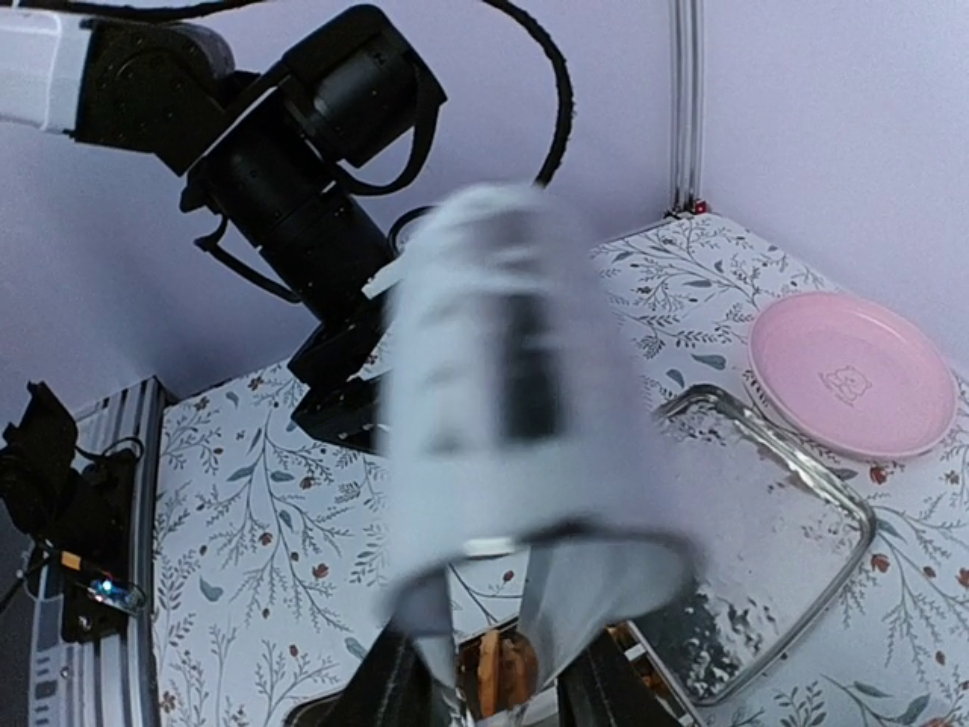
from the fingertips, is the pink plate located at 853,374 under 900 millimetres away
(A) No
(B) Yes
B
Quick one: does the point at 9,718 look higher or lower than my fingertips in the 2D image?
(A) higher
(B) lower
B
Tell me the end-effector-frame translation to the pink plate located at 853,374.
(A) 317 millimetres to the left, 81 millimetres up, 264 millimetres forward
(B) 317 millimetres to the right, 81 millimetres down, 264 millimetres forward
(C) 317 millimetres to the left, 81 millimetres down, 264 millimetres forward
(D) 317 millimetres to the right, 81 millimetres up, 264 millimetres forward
B
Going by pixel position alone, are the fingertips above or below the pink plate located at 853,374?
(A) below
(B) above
A
